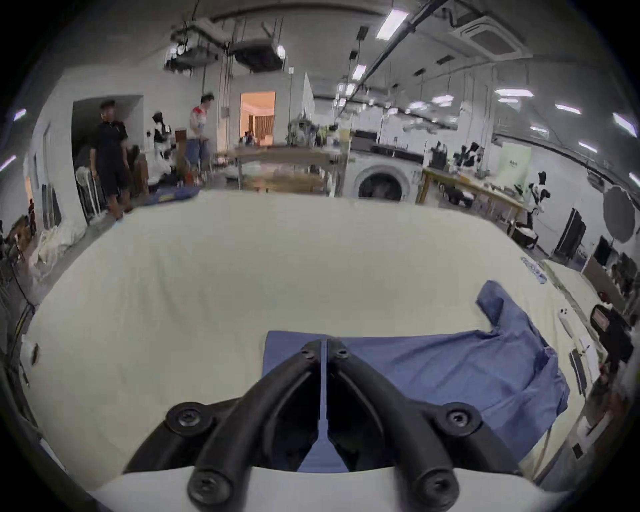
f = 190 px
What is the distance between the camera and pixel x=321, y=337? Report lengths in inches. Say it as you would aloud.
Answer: eleven inches
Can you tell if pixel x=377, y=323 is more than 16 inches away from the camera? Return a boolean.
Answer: false
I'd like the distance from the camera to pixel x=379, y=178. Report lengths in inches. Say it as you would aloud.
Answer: fifty-one inches
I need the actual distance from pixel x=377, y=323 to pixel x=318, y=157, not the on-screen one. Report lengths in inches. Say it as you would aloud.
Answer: fifty-three inches
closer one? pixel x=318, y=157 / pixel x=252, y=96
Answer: pixel x=318, y=157
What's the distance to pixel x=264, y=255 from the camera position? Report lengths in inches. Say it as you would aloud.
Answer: seventeen inches
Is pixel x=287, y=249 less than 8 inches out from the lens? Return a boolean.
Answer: false
